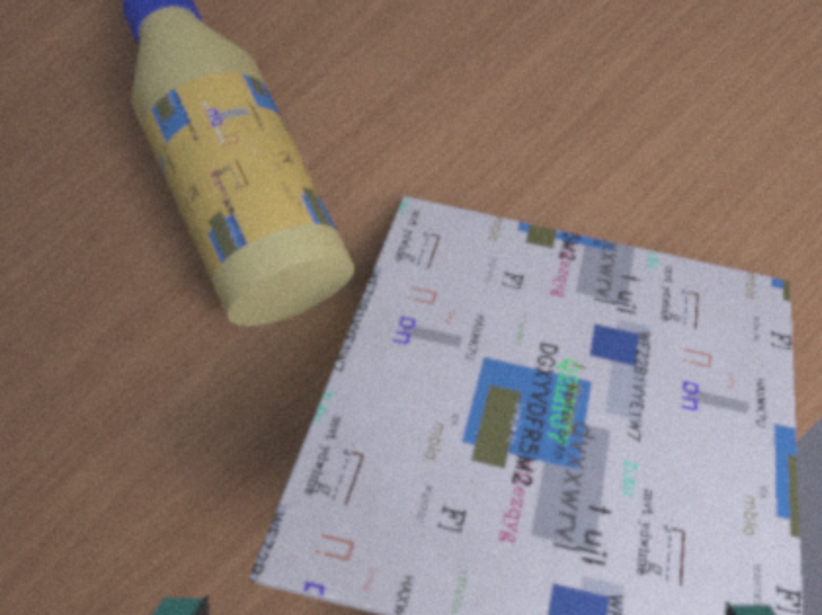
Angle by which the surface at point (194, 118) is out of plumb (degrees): 83
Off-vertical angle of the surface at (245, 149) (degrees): 70
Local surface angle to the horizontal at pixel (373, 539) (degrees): 27
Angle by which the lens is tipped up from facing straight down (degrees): 16
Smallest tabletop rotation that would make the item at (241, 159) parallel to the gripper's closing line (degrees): 63
